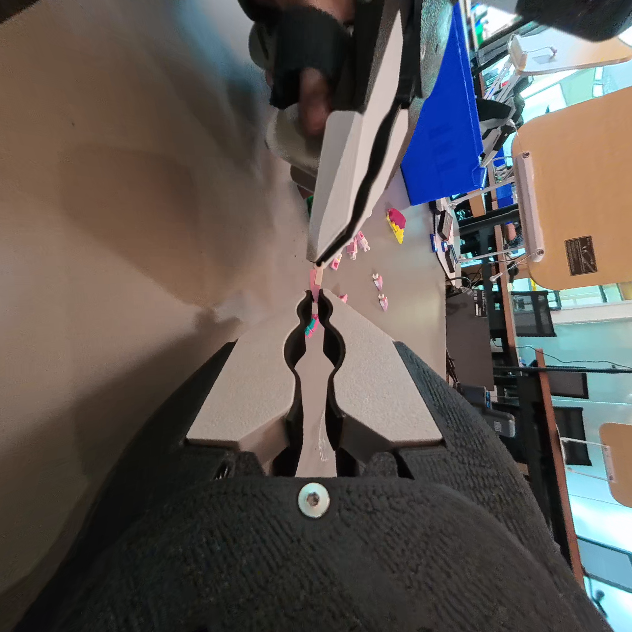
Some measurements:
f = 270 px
Question: Can you tell how far the point at (25, 313) is from the camera?
A: 8.6 centimetres
B: 2.9 centimetres
C: 5.0 centimetres
D: 14.9 centimetres
Answer: A

Question: distance from camera to the point at (59, 230)?
A: 9.5 centimetres
B: 21.1 centimetres
C: 6.3 centimetres
D: 14.2 centimetres
Answer: A

Question: Please report the distance between the lens and the point at (136, 71).
A: 6.1 centimetres
B: 12.2 centimetres
Answer: B

Question: How much deeper does the point at (378, 330) sit in the image than the point at (535, 603)?
A: 3.3 centimetres
B: 6.4 centimetres
Answer: B

Question: how far is the point at (462, 385) from the point at (605, 512) in real life
A: 349.7 centimetres
B: 2060.6 centimetres
C: 631.6 centimetres
D: 1140.8 centimetres
Answer: A

Question: How far does the point at (462, 385) lie from the point of view of this shot?
A: 52.8 centimetres
B: 37.0 centimetres
Answer: A

Question: Between the point at (136, 71) and the point at (535, 603), how far is it?
A: 20.9 centimetres
B: 9.7 centimetres
Answer: A

